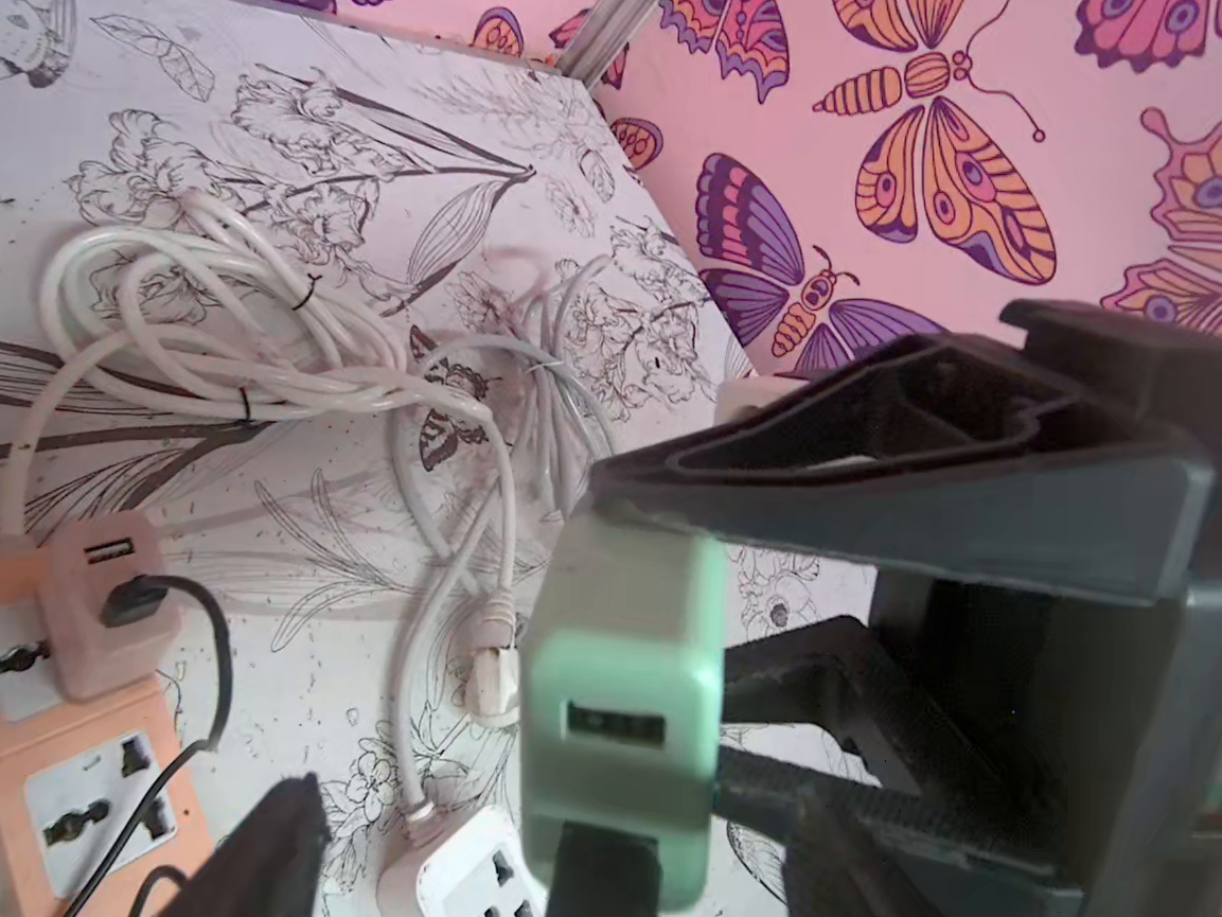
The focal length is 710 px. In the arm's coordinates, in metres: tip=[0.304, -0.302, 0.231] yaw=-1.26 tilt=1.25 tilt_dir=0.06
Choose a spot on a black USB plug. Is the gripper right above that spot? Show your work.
Black USB plug: pixel (599, 906)
Spot straight below the gripper: (534, 830)
Error right in the picture ≈ 0.007 m
Error up in the picture ≈ -0.008 m
Picture right, in the arm's axes = (cos(yaw), sin(yaw)) = (cos(-1.26), sin(-1.26)) = (0.306, -0.952)
Picture up, in the arm's axes = (-sin(yaw), cos(yaw)) = (0.952, 0.306)
Move = error right × picture right + error up × picture up = 0.007 × (0.306, -0.952) + (-0.008) × (0.952, 0.306) = (-0.005, -0.009) m
Goal = tip + move = (0.304, -0.302) + (-0.005, -0.009) = (0.299, -0.311) m
Length of the move = √((-0.005)² + (-0.009)²) = 0.010 m
Lined up (within 0.02 m)? 0.010 < 0.02, so yes
